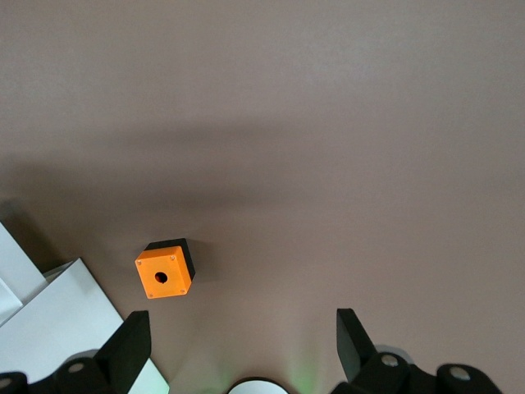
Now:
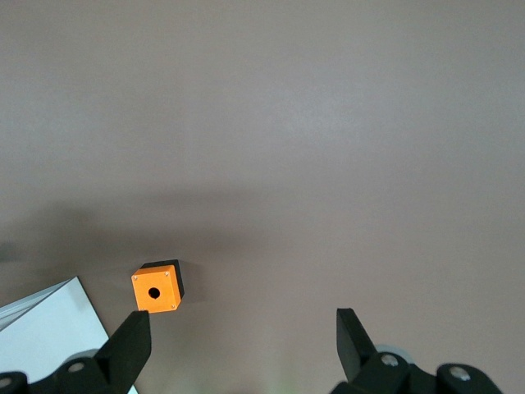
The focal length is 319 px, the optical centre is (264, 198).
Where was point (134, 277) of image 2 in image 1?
[138, 262]
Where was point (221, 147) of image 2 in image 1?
[226, 108]
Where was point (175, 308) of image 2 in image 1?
[185, 292]
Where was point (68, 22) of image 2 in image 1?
out of view
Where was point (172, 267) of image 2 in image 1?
[179, 248]
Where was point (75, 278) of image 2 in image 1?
[78, 260]
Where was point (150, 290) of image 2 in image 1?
[156, 274]
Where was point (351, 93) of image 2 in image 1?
[389, 30]
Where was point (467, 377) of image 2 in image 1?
on the gripper
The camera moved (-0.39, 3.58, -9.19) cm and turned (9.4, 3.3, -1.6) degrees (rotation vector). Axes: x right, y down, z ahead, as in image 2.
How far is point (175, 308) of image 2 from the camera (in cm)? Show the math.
Match in image 1: (185, 292)
Lens distortion: small
With the camera's turn undone = (185, 292) rotated by (-9.4, -3.3, 1.6) degrees = (156, 352)
Parallax in y = 352 - 308 = 44 px
Pixels from centre = 352 - 198 = 154 px
Depth = (focal length × move down - pixels from centre × move ahead) / parallax = (319 × 3.58 - 154 × (-9.19)) / 44 = (1142.02 - (-1415.26)) / 44 = 2557.28 / 44 = 58.1 cm
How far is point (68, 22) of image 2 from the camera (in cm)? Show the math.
Match in image 1: out of view, so can't triangulate
Depth by eye ≈ 56.2 cm
